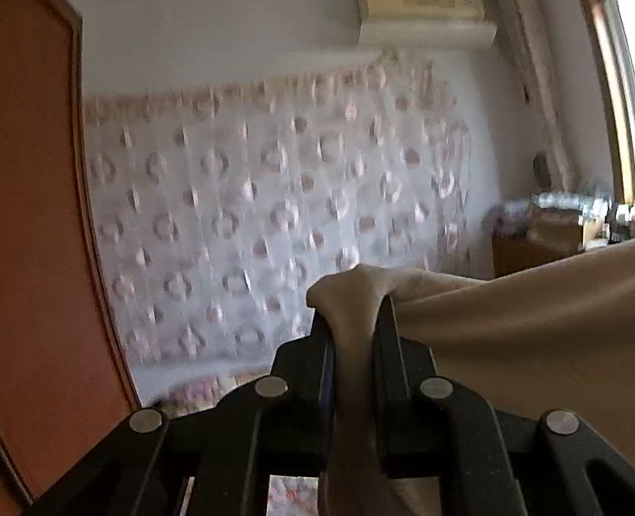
Query: Please tell me the depth of the spot at pixel (153, 20) as seen from the camera.
Result: 6.0 ft
Query: The spot at pixel (363, 249) to the spot at pixel (212, 203), how far?
Result: 2.7 ft
Query: I'm checking: the spot at pixel (212, 203) further than 10 ft from the camera? True or false?
Result: false
Query: The spot at pixel (522, 140) — depth?
Result: 7.5 ft
Query: Estimate how far from the lens the spot at pixel (208, 257) is.
Result: 6.7 ft
Query: Camera distance of the spot at pixel (363, 249)?
Result: 7.3 ft
